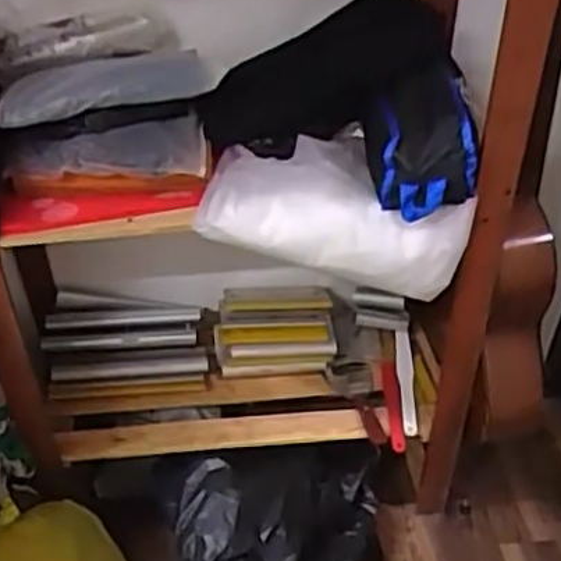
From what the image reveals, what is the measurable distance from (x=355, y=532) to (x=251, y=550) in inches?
9.19

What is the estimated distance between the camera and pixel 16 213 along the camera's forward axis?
1.20 metres

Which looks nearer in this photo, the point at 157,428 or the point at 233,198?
the point at 233,198

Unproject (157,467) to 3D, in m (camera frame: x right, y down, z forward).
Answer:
(-0.250, 0.383, 1.651)

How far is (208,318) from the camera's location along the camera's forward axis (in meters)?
1.67

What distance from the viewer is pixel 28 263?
150.5 centimetres

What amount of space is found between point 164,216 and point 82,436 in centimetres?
56.2

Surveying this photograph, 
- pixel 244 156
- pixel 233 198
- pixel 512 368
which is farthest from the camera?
pixel 512 368

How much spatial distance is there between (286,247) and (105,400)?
625mm

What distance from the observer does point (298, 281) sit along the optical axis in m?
1.66

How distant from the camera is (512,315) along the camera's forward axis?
1.45m

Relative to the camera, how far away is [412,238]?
1186 mm

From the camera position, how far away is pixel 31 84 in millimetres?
1140

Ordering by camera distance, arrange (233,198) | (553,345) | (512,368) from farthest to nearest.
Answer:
(553,345)
(512,368)
(233,198)

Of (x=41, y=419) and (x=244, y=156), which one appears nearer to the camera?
(x=244, y=156)

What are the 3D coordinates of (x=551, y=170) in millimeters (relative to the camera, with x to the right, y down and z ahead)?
(552, -224, 1786)

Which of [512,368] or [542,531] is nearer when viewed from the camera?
[512,368]

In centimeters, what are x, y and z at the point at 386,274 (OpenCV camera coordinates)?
(15.1, -0.7, 122.1)

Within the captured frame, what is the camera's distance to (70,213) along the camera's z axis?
1217mm

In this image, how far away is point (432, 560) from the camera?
164.0cm

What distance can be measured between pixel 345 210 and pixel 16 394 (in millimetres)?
687

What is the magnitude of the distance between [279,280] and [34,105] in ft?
2.26

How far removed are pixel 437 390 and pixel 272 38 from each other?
711mm
